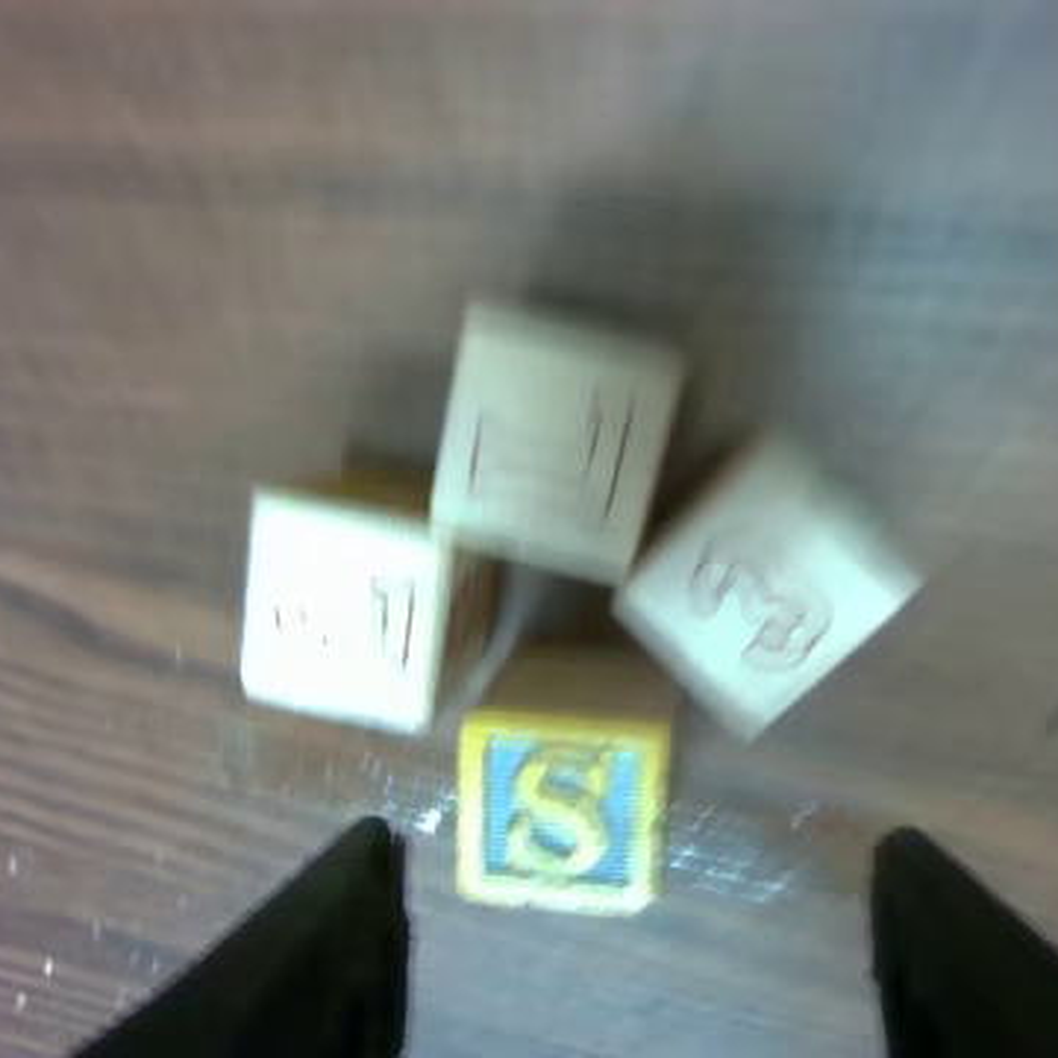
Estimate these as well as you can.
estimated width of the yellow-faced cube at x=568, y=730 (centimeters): 3.0
